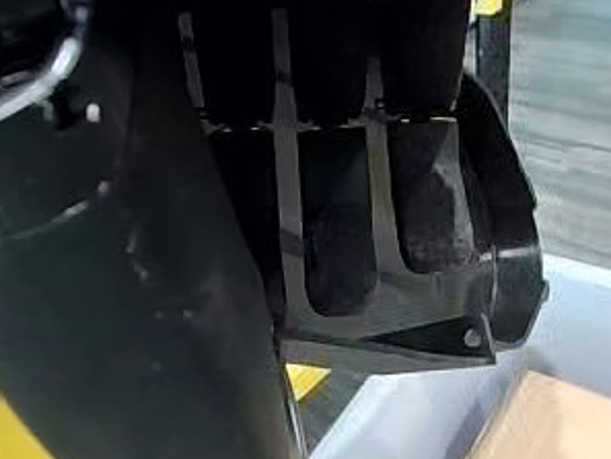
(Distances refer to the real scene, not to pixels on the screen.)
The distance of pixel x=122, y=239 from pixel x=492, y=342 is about 7 cm.
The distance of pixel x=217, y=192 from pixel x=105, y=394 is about 3 cm.
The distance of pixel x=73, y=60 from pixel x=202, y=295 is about 3 cm.
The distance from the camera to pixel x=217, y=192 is 7 cm.
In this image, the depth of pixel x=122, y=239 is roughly 6 cm.
